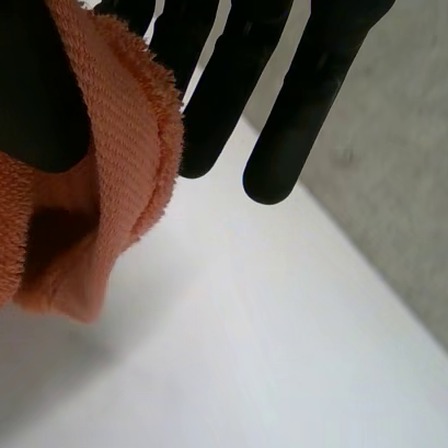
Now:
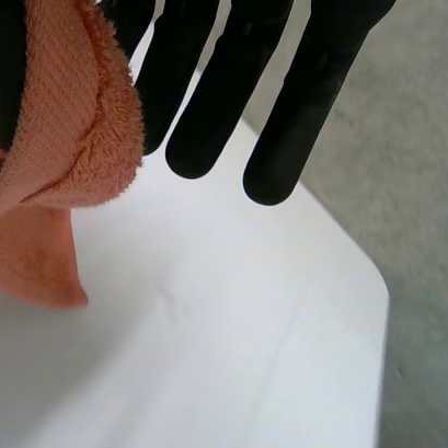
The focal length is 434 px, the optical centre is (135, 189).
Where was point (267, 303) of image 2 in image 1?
out of view
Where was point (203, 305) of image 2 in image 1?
out of view
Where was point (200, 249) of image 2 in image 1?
[375, 441]
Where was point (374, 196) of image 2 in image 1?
out of view
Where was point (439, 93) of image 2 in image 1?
out of view
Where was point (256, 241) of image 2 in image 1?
[418, 427]
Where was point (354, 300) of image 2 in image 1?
out of view
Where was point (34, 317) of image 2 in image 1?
out of view
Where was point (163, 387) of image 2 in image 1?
out of view
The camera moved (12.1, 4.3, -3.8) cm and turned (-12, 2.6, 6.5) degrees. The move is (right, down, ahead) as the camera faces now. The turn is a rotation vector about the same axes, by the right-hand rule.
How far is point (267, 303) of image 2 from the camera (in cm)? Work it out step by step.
Same point in image 1: out of view, so can't triangulate
Estimated depth ≈ 42.1 cm
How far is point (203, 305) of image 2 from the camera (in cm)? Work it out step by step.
Same point in image 1: out of view, so can't triangulate
Estimated depth ≈ 36.5 cm
